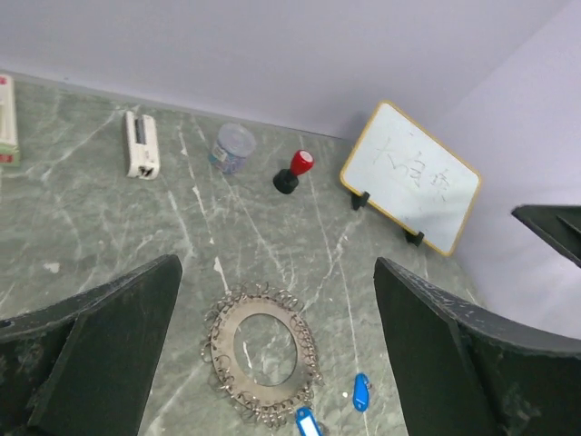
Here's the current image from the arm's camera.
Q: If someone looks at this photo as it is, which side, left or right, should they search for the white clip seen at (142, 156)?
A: left
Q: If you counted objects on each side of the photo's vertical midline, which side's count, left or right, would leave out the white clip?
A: right
